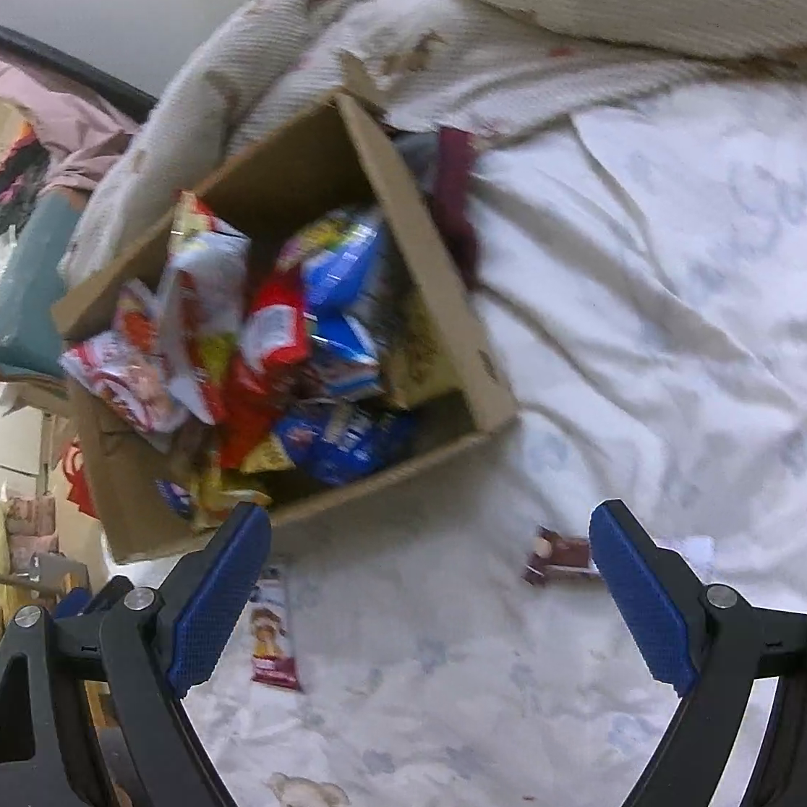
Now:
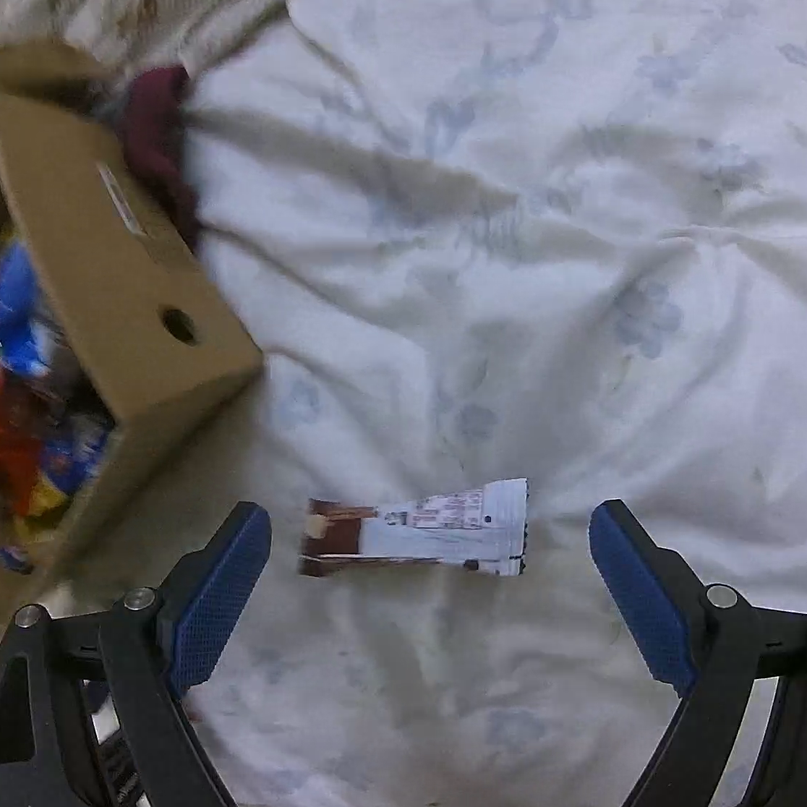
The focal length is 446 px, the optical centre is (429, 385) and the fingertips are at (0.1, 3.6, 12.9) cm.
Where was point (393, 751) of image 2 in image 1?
[517, 744]
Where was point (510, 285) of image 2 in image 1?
[732, 413]
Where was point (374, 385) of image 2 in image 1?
[620, 454]
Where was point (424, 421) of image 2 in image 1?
[654, 487]
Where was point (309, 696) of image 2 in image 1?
[461, 688]
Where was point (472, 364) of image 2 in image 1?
[698, 457]
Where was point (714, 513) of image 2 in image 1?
out of view
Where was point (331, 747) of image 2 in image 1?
[457, 736]
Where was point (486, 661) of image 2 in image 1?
[635, 670]
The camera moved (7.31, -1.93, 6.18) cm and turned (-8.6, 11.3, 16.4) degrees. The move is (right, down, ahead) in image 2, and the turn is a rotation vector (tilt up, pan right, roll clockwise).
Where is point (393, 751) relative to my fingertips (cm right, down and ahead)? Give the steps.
In image 1: (517, 744)
Lens distortion: too large to triangulate
Depth by eye ≈ 14.9 cm
Right of the camera ≈ -1.6 cm
Down from the camera ≈ 16.4 cm
From the fingertips = (right, down, depth) - fingertips = (-1.6, 16.4, 14.9) - (0.1, 3.6, 12.9) = (-1.7, 12.8, 2.0) cm
If I closed now, would that point be between the fingertips? no
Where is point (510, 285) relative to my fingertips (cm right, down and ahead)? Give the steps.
In image 1: (732, 413)
Lens distortion: too large to triangulate
Depth by eye ≈ 12.8 cm
Right of the camera ≈ 2.4 cm
Down from the camera ≈ -3.0 cm
From the fingertips = (right, down, depth) - fingertips = (2.4, -3.0, 12.8) - (0.1, 3.6, 12.9) = (2.3, -6.6, -0.1) cm
If I closed now, would that point be between the fingertips? no
